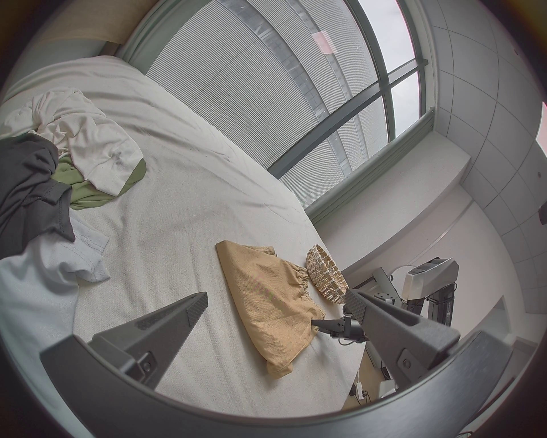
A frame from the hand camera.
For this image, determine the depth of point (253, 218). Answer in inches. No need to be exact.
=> 19
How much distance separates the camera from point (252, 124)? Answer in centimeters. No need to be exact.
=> 106
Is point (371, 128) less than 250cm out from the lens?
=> Yes.
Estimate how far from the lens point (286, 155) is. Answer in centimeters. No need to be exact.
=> 138
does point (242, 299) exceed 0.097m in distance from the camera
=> Yes.
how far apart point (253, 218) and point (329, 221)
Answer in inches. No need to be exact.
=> 71
